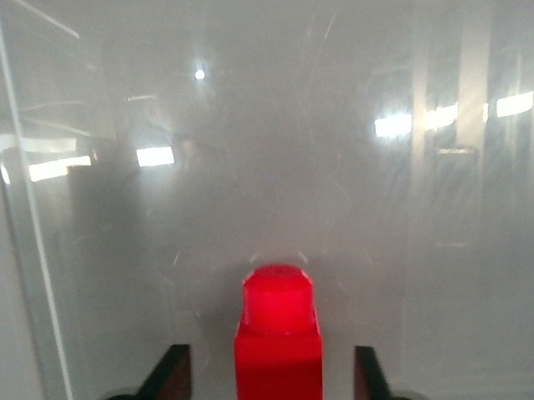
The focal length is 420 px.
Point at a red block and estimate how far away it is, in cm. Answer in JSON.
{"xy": [277, 354], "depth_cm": 14.5}
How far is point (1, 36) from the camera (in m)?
0.158
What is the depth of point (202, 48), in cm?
16.1
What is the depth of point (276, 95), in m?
0.164
